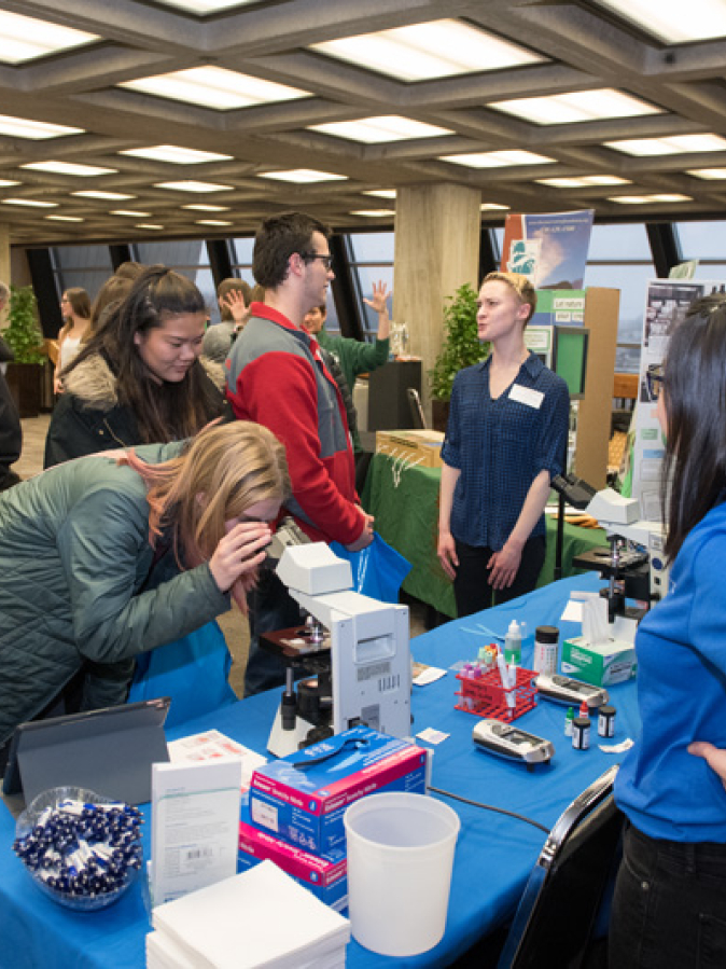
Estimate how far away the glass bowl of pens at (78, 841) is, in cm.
117.2
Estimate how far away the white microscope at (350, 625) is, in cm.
154.9
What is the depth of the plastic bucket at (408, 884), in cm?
113.1
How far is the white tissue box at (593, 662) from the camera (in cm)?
202.8
